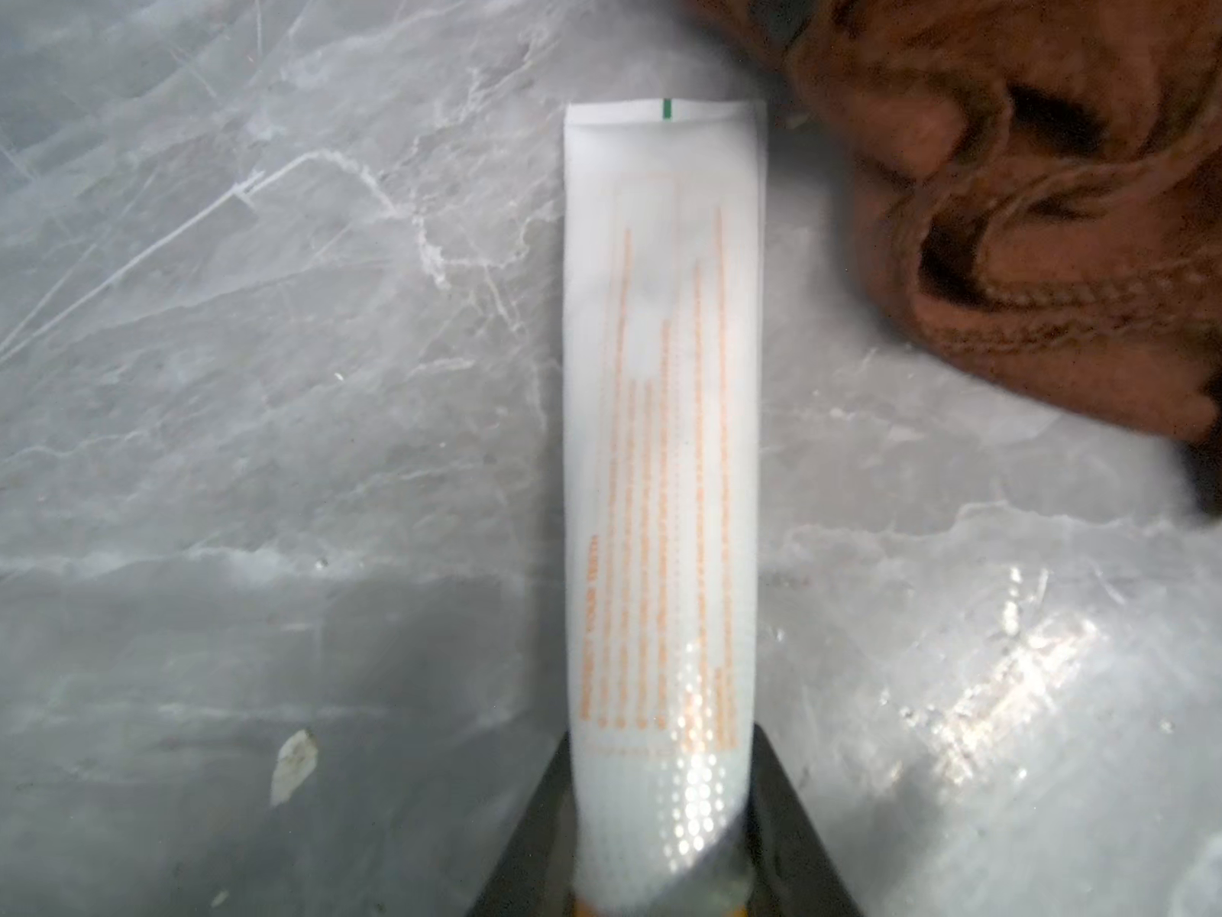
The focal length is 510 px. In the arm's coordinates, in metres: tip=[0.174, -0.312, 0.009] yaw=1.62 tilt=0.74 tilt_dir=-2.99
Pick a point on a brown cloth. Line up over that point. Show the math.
Brown cloth: pixel (1141, 196)
Where the gripper would land: (677, 749)
Offset right in the picture ≈ 0.093 m
Offset up in the picture ≈ 0.097 m
Picture right, in the arm's axes = (cos(yaw), sin(yaw)) = (cos(1.62), sin(1.62)) = (-0.049, 0.999)
Picture up, in the arm's axes = (-sin(yaw), cos(yaw)) = (-0.999, -0.049)
Move = offset right * picture right + offset up * picture up = 0.093 * (-0.049, 0.999) + 0.097 * (-0.999, -0.049) = (-0.101, 0.088) m
Target = tip + move = (0.174, -0.312) + (-0.101, 0.088) = (0.073, -0.224) m
Distance to move = sqrt((-0.101)^2 + 0.088^2) = 0.134 m
Lined up before moving (within 0.02 m)? 0.134 >= 0.02, so no
